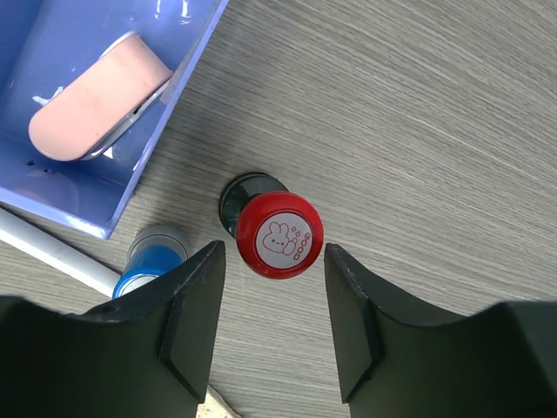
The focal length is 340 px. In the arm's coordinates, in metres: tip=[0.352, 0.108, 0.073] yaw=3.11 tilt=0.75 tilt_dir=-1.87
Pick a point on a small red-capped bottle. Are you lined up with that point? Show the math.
Small red-capped bottle: at (275, 226)
Where the gripper would land if it went straight down: (273, 249)
Offset right in the picture ~ -0.001 m
Offset up in the picture ~ 0.012 m
Picture right, in the arm's axes = (cos(yaw), sin(yaw)) = (cos(3.11), sin(3.11)) = (-1.000, 0.032)
Picture up, in the arm's axes = (-sin(yaw), cos(yaw)) = (-0.032, -1.000)
Move = offset right * picture right + offset up * picture up = -0.001 * (-1.000, 0.032) + 0.012 * (-0.032, -1.000) = (0.001, -0.012) m
Goal = tip + move = (0.352, 0.108) + (0.001, -0.012) = (0.353, 0.096) m
Distance to move = sqrt(0.001**2 + (-0.012)**2) = 0.012 m
Lined up (within 0.02 m)? 0.012 < 0.02, so yes
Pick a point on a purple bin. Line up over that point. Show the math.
Purple bin: at (53, 39)
Where the gripper would land if it went straight down: (273, 249)
Offset right in the picture ~ -0.097 m
Offset up in the picture ~ 0.095 m
Picture right, in the arm's axes = (cos(yaw), sin(yaw)) = (cos(3.11), sin(3.11)) = (-1.000, 0.032)
Picture up, in the arm's axes = (-sin(yaw), cos(yaw)) = (-0.032, -1.000)
Move = offset right * picture right + offset up * picture up = -0.097 * (-1.000, 0.032) + 0.095 * (-0.032, -1.000) = (0.094, -0.098) m
Goal = tip + move = (0.352, 0.108) + (0.094, -0.098) = (0.446, 0.010) m
Distance to move = sqrt(0.094**2 + (-0.098)**2) = 0.136 m
Lined up before moving (within 0.02 m)? 0.136 >= 0.02, so no
